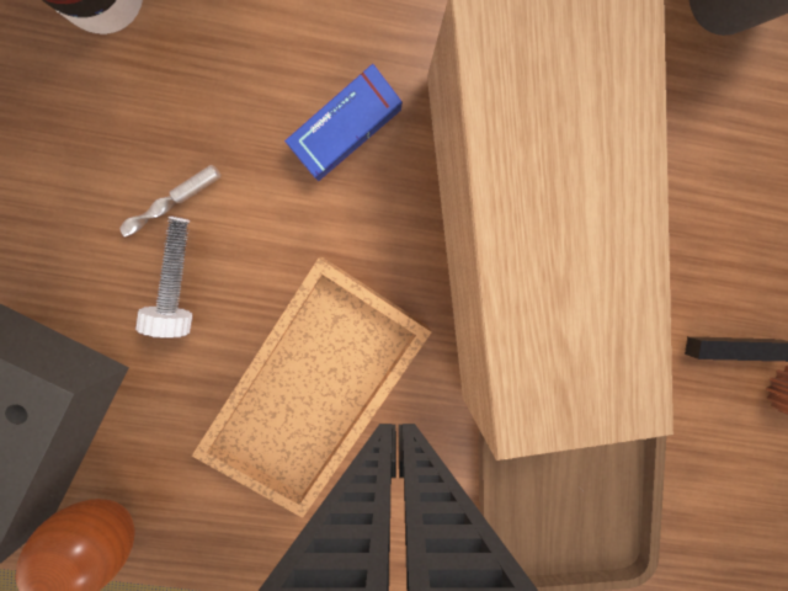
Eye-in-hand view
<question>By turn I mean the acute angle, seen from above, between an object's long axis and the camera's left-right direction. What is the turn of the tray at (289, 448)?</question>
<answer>56°</answer>
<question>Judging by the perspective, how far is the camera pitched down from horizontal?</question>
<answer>82°</answer>
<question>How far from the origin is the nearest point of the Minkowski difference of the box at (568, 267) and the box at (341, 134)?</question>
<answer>0.7 inches</answer>
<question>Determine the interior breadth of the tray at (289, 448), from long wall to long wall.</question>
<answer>2.8 inches</answer>
